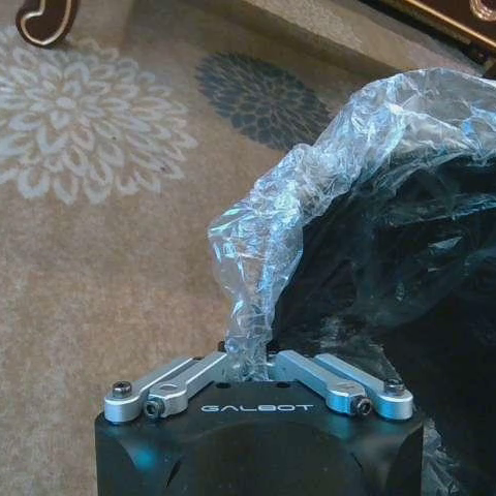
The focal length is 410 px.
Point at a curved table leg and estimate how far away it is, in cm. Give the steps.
Location: (45, 18)
Edges: (16, 23), (72, 23)
Size in the image = 72 - 16 = 56 px
Actual size ≈ 9.9 cm
Depth = focal length × actual size / size in the image = 410 × 9.9 / 56 = 72.5 cm
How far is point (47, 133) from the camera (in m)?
0.625
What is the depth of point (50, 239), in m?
0.522
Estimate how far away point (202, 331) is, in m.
0.530
